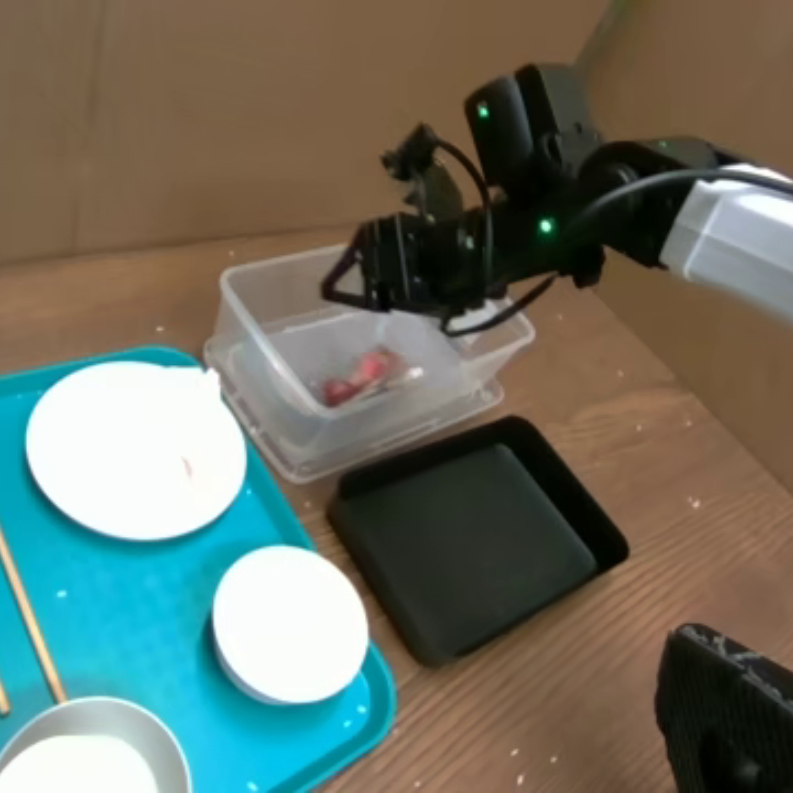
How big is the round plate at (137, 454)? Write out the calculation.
Actual size ≈ 18.4 cm
Edges: (27, 451), (245, 451)
Size in pixels = 245 - 27 = 218 px
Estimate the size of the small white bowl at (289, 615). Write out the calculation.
Actual size ≈ 11.6 cm
Edges: (290, 547), (290, 703)
Size in pixels = 703 - 547 = 156 px
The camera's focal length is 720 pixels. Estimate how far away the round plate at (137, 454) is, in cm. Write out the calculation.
Distance = focal length × actual size / size in pixels = 720 × 18.4 / 218 = 60.8 cm
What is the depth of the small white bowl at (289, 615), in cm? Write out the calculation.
Distance = focal length × actual size / size in pixels = 720 × 11.6 / 156 = 53.5 cm
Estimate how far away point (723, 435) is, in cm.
95.9
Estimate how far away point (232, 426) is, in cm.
66.5
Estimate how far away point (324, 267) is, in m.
0.769
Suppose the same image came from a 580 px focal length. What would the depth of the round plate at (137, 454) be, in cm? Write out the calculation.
Distance = focal length × actual size / size in pixels = 580 × 18.4 / 218 = 49.0 cm
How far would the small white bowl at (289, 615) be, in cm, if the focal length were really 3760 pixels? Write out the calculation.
Distance = focal length × actual size / size in pixels = 3760 × 11.6 / 156 = 279.6 cm
